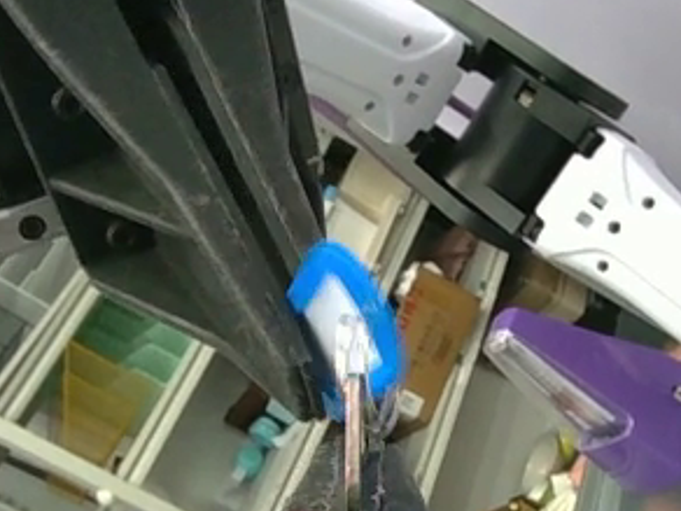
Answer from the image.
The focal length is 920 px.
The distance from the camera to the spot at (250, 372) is 167 mm.
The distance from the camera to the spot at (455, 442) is 2705 mm.
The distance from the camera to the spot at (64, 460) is 1894 mm.
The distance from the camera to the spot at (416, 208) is 2721 mm.
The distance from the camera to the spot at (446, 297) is 2538 mm.
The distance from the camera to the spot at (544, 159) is 424 mm.
